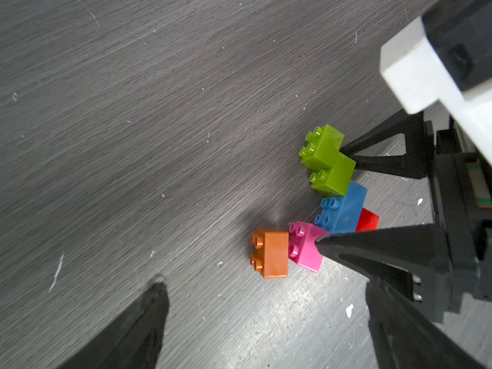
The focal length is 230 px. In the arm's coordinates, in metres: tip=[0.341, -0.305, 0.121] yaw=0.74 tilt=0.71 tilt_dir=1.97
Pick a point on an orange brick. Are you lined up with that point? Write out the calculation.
Orange brick: pixel (269, 259)
Going straight down, the gripper lands at: (231, 257)
Error right in the image ≈ 0.024 m
Error up in the image ≈ 0.003 m
Image right, in the arm's axes = (cos(yaw), sin(yaw)) = (cos(0.74), sin(0.74)) = (0.738, 0.674)
Image up, in the arm's axes = (-sin(yaw), cos(yaw)) = (-0.674, 0.738)
Move = error right × image right + error up × image up = 0.024 × (0.738, 0.674) + 0.003 × (-0.674, 0.738) = (0.016, 0.018) m
New position = tip + move = (0.341, -0.305) + (0.016, 0.018) = (0.357, -0.287) m
Length of the move = √(0.016² + 0.018²) = 0.024 m
Lined up (within 0.02 m)? 0.024 ≥ 0.02, so no
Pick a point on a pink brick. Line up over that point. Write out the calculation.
Pink brick: pixel (304, 255)
Going straight down, the gripper lands at: (231, 257)
Error right in the image ≈ 0.052 m
Error up in the image ≈ 0.004 m
Image right, in the arm's axes = (cos(yaw), sin(yaw)) = (cos(0.74), sin(0.74)) = (0.738, 0.674)
Image up, in the arm's axes = (-sin(yaw), cos(yaw)) = (-0.674, 0.738)
Move = error right × image right + error up × image up = 0.052 × (0.738, 0.674) + 0.004 × (-0.674, 0.738) = (0.036, 0.038) m
New position = tip + move = (0.341, -0.305) + (0.036, 0.038) = (0.377, -0.267) m
Length of the move = √(0.036² + 0.038²) = 0.052 m
Already lined up (within 0.02 m)? 0.052 ≥ 0.02, so no
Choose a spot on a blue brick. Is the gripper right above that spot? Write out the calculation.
Blue brick: pixel (338, 218)
Going straight down, the gripper lands at: (231, 257)
Error right in the image ≈ 0.084 m
Error up in the image ≈ 0.029 m
Image right, in the arm's axes = (cos(yaw), sin(yaw)) = (cos(0.74), sin(0.74)) = (0.738, 0.674)
Image up, in the arm's axes = (-sin(yaw), cos(yaw)) = (-0.674, 0.738)
Move = error right × image right + error up × image up = 0.084 × (0.738, 0.674) + 0.029 × (-0.674, 0.738) = (0.042, 0.078) m
New position = tip + move = (0.341, -0.305) + (0.042, 0.078) = (0.383, -0.227) m
Length of the move = √(0.042² + 0.078²) = 0.089 m
Lined up (within 0.02 m)? 0.089 ≥ 0.02, so no
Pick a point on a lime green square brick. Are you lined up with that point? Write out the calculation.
Lime green square brick: pixel (318, 155)
Going straight down, the gripper lands at: (231, 257)
Error right in the image ≈ 0.065 m
Error up in the image ≈ 0.077 m
Image right, in the arm's axes = (cos(yaw), sin(yaw)) = (cos(0.74), sin(0.74)) = (0.738, 0.674)
Image up, in the arm's axes = (-sin(yaw), cos(yaw)) = (-0.674, 0.738)
Move = error right × image right + error up × image up = 0.065 × (0.738, 0.674) + 0.077 × (-0.674, 0.738) = (-0.004, 0.101) m
New position = tip + move = (0.341, -0.305) + (-0.004, 0.101) = (0.337, -0.204) m
Length of the move = √((-0.004)² + 0.101²) = 0.101 m
Lined up (within 0.02 m)? 0.101 ≥ 0.02, so no
